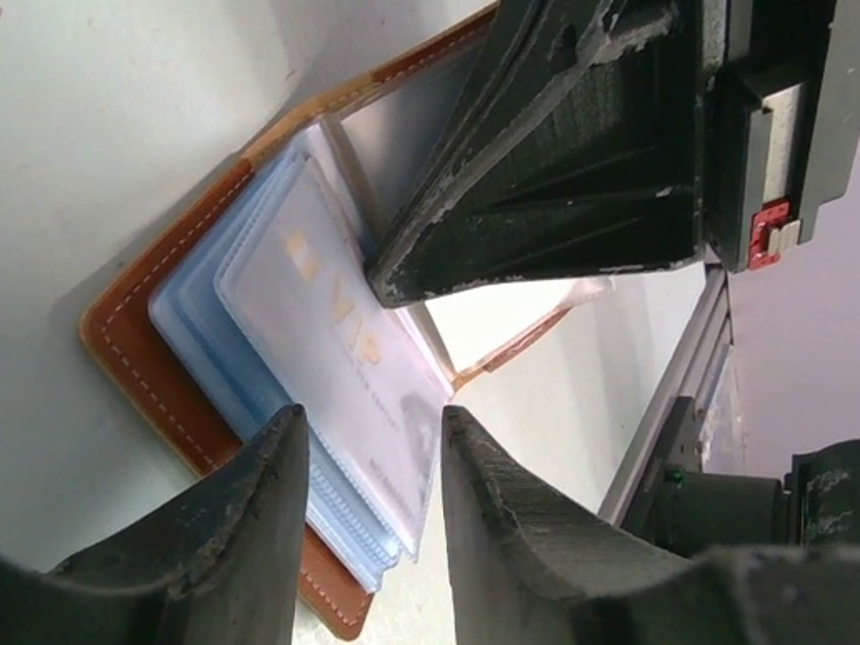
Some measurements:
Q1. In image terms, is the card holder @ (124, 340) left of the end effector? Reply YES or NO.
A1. YES

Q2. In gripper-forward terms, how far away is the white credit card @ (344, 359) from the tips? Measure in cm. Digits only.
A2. 2.2

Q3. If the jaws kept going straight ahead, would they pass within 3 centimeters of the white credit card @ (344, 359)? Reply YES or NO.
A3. YES

